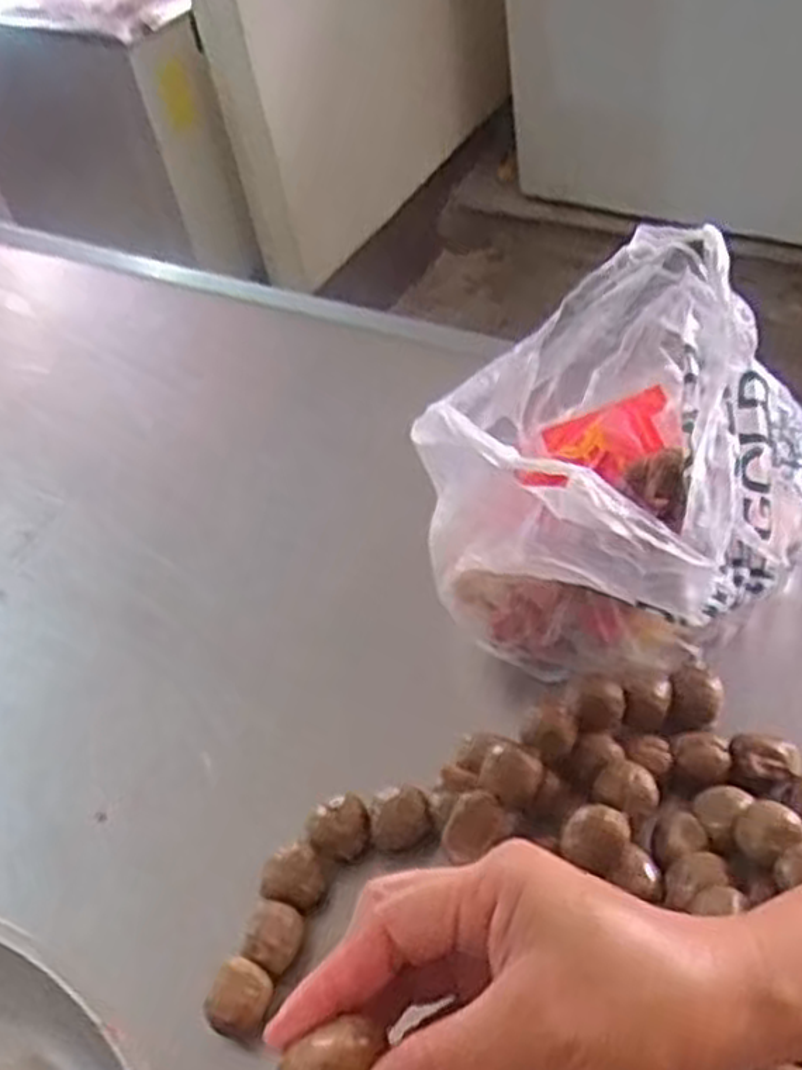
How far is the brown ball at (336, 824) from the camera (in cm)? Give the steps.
Edges: (346, 793), (346, 864)
True size ≈ 4.1 cm
Size in pixels = 864 - 793 = 71 px
Focal length ≈ 1010 px
Depth = focal length × true size / size in pixels = 1010 × 4.1 / 71 = 58.3 cm
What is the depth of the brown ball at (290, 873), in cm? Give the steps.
Edges: (264, 865), (328, 888)
True size ≈ 3.8 cm
Size in pixels = √((328 - 264)² + (888 - 865)²) = 68 px
Depth = focal length × true size / size in pixels = 1010 × 3.8 / 68 = 56.4 cm
